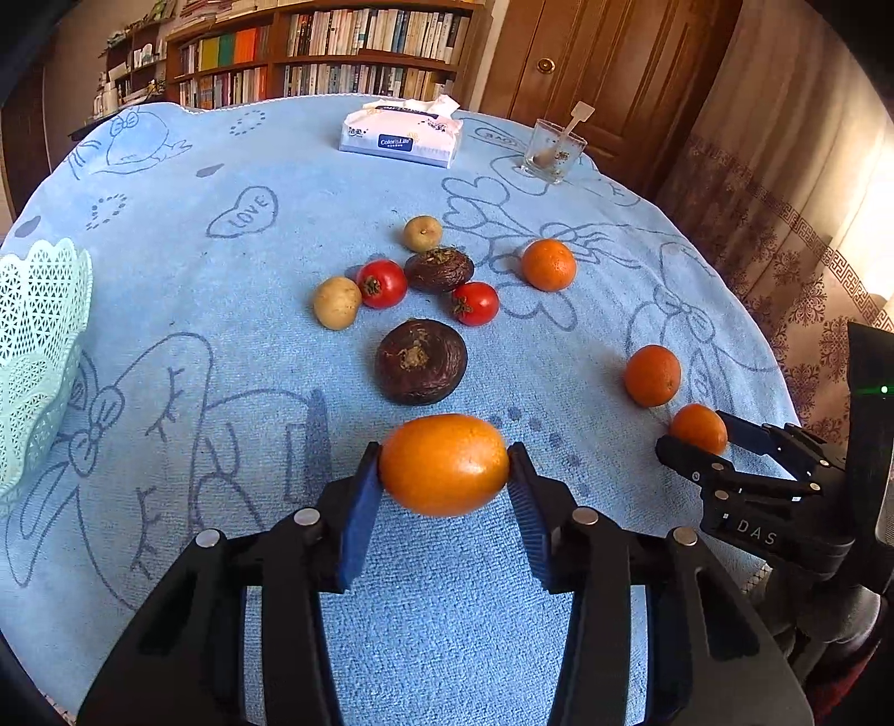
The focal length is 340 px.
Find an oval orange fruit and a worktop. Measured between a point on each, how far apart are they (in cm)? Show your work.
Oval orange fruit: pixel (445, 465), depth: about 9.8 cm
Worktop: pixel (224, 291), depth: about 17.5 cm
Difference in the image plane: about 15.3 cm
Depth difference = 17.5 - 9.8 = 7.7 cm
Straight-line distance = sqrt(difference in the image plane^2 + depth difference^2) = sqrt(15.3^2 + 7.7^2) = 17.1 cm
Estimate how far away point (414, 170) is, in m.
0.312
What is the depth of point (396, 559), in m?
0.113
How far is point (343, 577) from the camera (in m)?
0.063
